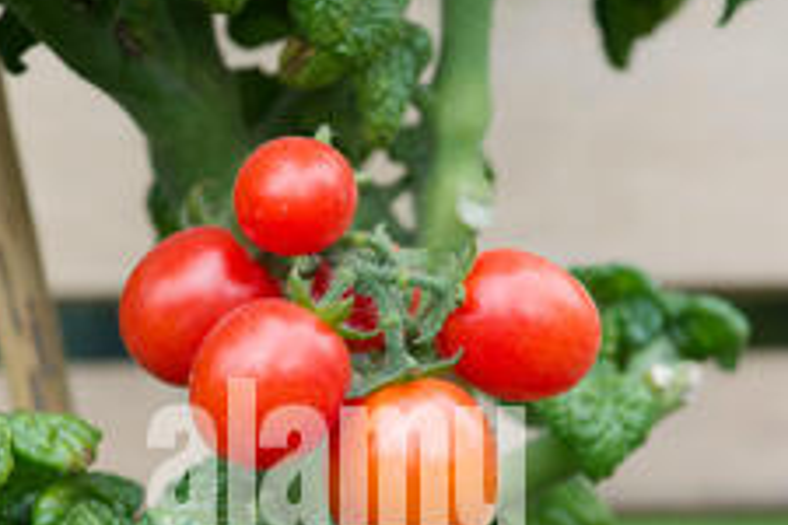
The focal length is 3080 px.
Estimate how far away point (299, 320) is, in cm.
47.2
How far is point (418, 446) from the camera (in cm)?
47.6
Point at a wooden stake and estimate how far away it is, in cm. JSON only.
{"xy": [47, 393], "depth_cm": 59.4}
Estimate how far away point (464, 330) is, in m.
0.493
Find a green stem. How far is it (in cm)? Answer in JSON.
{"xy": [464, 8], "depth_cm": 55.9}
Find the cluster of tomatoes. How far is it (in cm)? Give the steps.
Location: (309, 362)
Edge pixels: (145, 257), (495, 435)
Apparent size = √((495 - 145)² + (435 - 257)²) = 393 px
Real size ≈ 6.2 cm
Distance = focal length × real size / apparent size = 3080 × 6.2 / 393 = 48.6 cm
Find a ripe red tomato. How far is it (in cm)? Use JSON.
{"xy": [415, 474], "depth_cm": 47.6}
